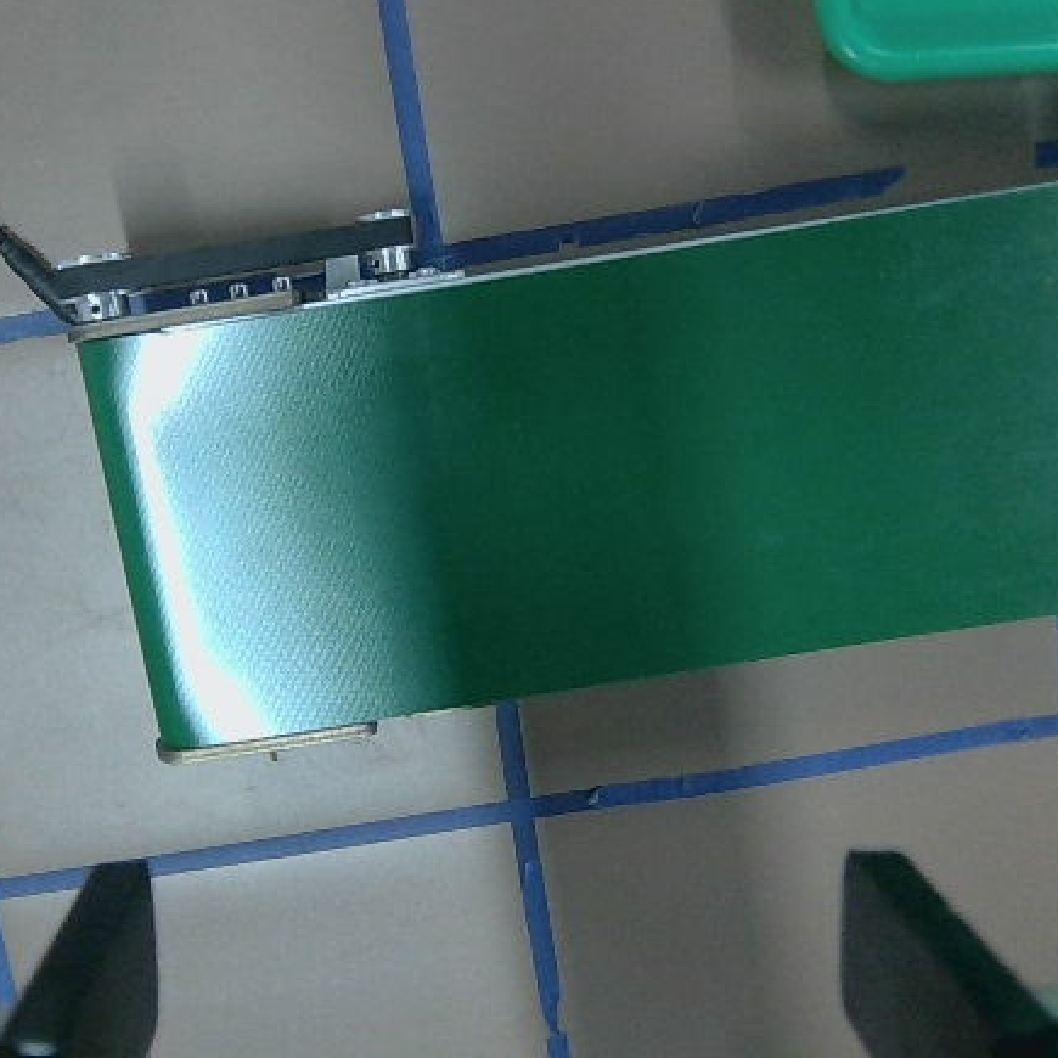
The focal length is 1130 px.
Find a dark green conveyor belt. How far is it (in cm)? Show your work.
Position in the image: (871, 426)
Opposite edges: (625, 260), (691, 668)
Size in the image = √((691 - 625)² + (668 - 260)²) = 413 px
Physical size ≈ 14.5 cm
Depth = focal length × physical size / size in the image = 1130 × 14.5 / 413 = 39.7 cm
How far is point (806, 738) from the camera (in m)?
0.484
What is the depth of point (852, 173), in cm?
44.0
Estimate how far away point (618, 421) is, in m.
0.386
